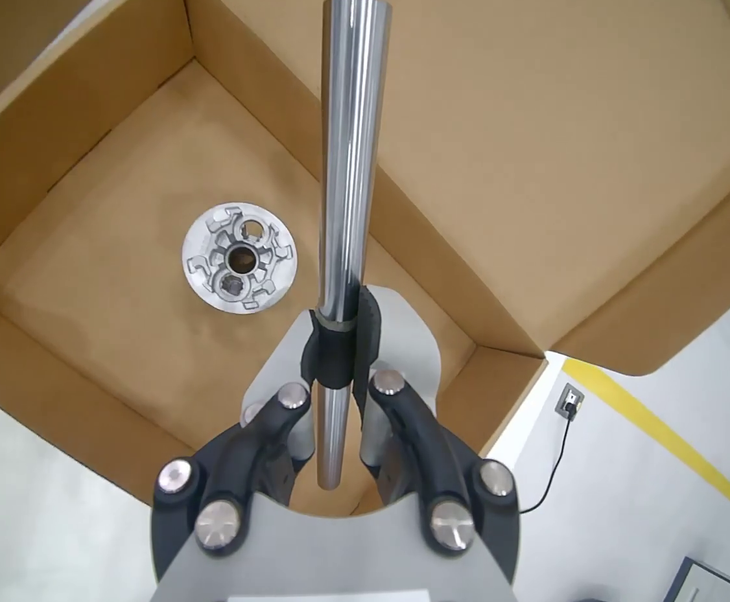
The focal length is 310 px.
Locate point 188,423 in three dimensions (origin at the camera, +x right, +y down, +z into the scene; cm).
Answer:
(-11.8, 8.3, 20.2)

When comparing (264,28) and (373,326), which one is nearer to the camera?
(373,326)

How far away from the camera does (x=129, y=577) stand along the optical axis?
0.20 metres

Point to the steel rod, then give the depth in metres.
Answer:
(347, 151), 0.085 metres

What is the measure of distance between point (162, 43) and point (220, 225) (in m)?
0.12

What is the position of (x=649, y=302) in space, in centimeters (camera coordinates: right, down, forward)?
(17.4, 0.2, 18.8)

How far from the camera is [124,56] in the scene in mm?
145

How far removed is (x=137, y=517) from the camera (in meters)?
0.20

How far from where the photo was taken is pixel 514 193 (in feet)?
0.58

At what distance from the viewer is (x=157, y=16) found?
14.1 cm

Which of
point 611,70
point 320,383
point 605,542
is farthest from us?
point 605,542

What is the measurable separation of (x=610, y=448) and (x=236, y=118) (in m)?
1.50

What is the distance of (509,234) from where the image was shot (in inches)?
7.31

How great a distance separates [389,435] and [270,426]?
0.102 feet

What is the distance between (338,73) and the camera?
7.5 centimetres

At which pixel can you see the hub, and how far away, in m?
(240, 264), 0.158 m

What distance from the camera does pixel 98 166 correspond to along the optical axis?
17.9 centimetres

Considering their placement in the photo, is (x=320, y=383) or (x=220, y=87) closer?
(x=320, y=383)

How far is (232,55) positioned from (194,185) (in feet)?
0.27
